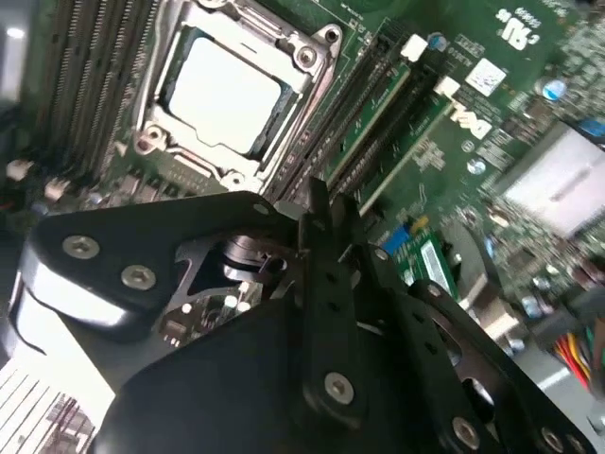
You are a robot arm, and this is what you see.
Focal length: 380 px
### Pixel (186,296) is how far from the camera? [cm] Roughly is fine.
10

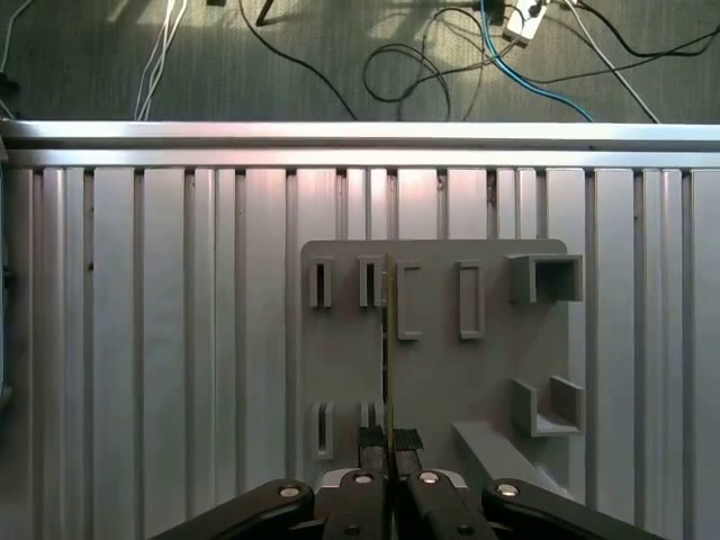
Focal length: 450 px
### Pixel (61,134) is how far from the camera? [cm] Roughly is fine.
34

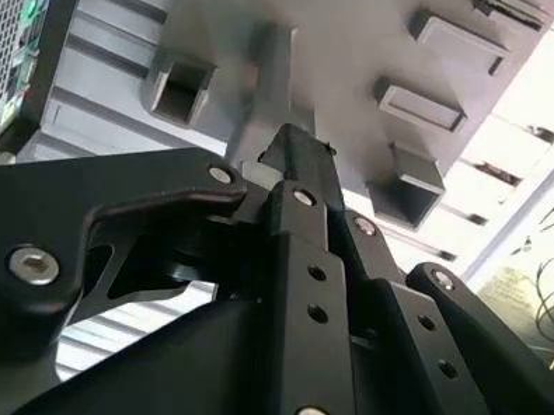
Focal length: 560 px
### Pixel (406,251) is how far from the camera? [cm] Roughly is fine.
45

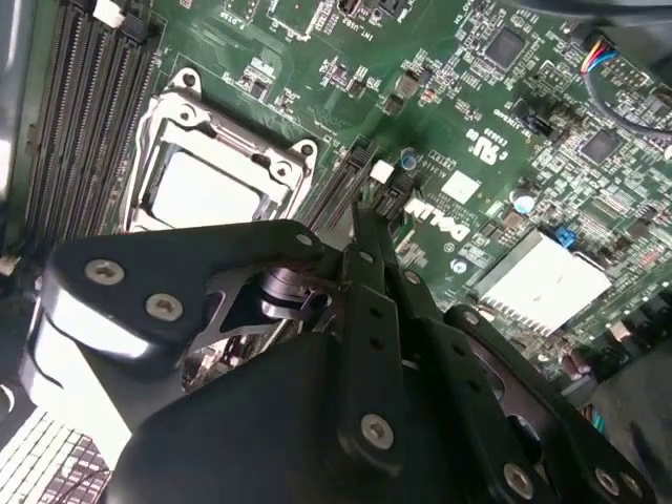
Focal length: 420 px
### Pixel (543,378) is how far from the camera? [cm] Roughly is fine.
11

